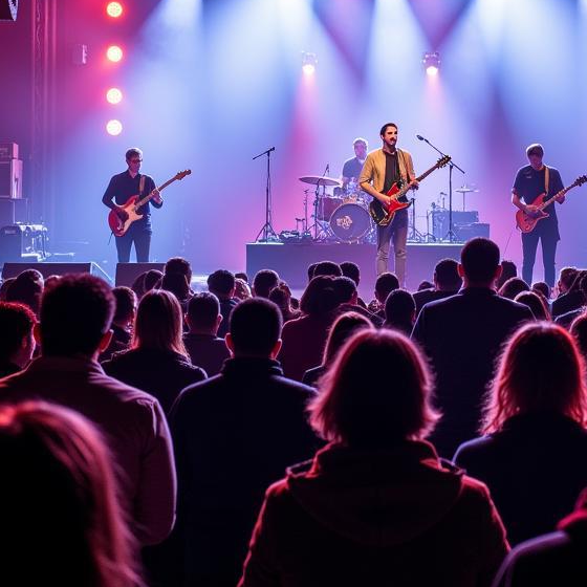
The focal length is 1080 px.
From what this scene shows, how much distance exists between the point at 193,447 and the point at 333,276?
3497 millimetres

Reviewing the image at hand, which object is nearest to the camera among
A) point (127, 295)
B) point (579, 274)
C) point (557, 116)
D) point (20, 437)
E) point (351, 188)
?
point (20, 437)

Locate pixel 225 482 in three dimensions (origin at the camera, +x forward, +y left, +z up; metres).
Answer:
(3.29, 0.20, -0.56)

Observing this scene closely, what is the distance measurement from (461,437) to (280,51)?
16.2 meters

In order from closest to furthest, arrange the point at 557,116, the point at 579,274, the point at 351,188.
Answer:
1. the point at 579,274
2. the point at 351,188
3. the point at 557,116

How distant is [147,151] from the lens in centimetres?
1973

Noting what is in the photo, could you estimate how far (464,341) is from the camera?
15.4 ft

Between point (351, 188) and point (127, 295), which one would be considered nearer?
point (127, 295)

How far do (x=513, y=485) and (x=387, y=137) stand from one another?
32.5 ft

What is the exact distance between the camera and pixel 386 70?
1971 cm

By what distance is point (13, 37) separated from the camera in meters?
17.4

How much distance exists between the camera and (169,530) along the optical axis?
3.09 meters

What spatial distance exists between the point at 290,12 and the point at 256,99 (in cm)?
171

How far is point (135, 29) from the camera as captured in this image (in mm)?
19539

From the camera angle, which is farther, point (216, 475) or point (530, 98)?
point (530, 98)

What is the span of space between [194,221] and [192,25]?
358 centimetres

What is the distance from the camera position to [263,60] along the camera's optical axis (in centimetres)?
1986

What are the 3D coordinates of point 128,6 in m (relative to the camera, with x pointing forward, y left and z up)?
(19.37, 2.95, 5.13)

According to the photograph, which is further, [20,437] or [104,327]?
[104,327]

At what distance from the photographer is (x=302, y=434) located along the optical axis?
3306 mm

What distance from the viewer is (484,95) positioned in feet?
64.6

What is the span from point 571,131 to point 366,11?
438 cm

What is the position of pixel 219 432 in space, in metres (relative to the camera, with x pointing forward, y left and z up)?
(3.30, 0.22, -0.42)
